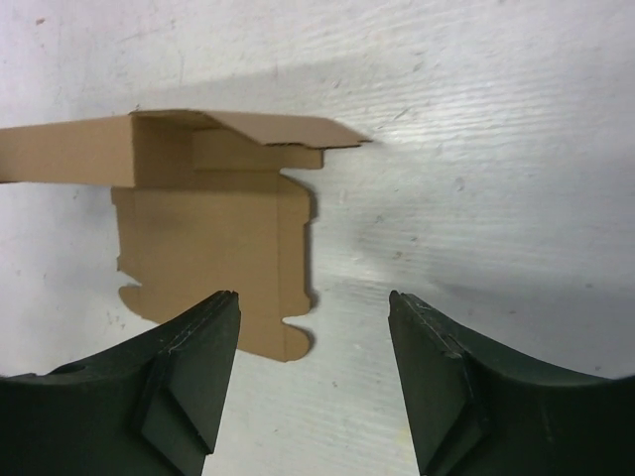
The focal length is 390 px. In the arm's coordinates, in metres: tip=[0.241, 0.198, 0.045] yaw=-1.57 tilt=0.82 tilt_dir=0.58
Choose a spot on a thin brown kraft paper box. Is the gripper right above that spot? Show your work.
Thin brown kraft paper box: at (210, 217)
Spot straight below the gripper: (355, 259)
Gap right in the image: about -0.094 m
Gap up in the image: about 0.012 m
Image right, in the arm's axes = (cos(yaw), sin(yaw)) = (cos(-1.57), sin(-1.57)) = (0.001, -1.000)
Image up, in the arm's axes = (-sin(yaw), cos(yaw)) = (1.000, 0.001)
Move = gap right * image right + gap up * image up = -0.094 * (0.001, -1.000) + 0.012 * (1.000, 0.001) = (0.012, 0.094) m
Goal = tip + move = (0.241, 0.198) + (0.012, 0.094) = (0.253, 0.292) m
Distance to move = sqrt(0.012^2 + 0.094^2) = 0.095 m
Lined up (within 0.02 m)? 0.095 >= 0.02, so no
